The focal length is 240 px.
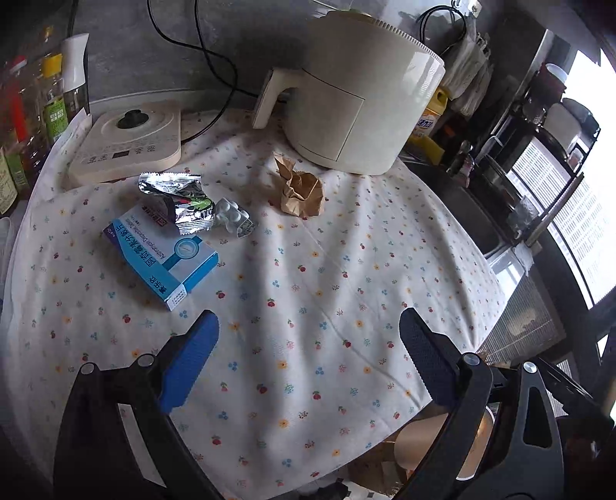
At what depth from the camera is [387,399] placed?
17.0cm

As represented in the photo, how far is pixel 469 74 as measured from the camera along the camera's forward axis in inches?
17.53

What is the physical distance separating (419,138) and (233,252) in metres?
0.674

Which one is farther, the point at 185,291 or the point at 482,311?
the point at 482,311

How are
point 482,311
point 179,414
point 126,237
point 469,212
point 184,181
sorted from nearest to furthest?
point 179,414
point 126,237
point 184,181
point 482,311
point 469,212

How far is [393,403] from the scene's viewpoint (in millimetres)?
169

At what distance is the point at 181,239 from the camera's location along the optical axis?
0.188 m

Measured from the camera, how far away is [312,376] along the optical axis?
0.174 meters

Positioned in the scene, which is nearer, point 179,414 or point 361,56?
point 179,414

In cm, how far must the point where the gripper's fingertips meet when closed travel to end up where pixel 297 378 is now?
7.9

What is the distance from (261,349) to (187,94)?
1.517ft

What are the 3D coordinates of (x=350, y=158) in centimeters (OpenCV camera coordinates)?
(6.7, -13.9, 35.2)

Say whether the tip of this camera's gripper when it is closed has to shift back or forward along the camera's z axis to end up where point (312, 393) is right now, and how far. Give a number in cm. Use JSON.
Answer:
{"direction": "forward", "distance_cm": 3.4}

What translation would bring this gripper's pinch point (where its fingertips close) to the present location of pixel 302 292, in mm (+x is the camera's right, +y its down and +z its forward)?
(-4, 9, 93)

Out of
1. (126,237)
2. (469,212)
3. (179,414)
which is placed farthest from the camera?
(469,212)

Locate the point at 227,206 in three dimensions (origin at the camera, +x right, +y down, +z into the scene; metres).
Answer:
(-0.079, -0.039, 0.223)

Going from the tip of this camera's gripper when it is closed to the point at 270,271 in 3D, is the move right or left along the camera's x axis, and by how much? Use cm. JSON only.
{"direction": "left", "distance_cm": 3.5}

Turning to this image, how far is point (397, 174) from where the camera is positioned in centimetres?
43.8

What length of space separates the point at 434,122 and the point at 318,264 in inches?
26.10

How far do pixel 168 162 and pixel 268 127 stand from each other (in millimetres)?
209

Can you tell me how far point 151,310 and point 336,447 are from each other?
7.32 inches

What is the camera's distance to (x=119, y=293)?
15.8 cm

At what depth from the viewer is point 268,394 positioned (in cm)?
15.1

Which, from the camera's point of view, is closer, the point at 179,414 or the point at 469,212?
the point at 179,414

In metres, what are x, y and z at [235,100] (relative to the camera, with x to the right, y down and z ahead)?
(-0.149, -0.301, 0.405)

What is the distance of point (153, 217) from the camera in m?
0.189

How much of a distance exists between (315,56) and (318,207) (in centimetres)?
23.9
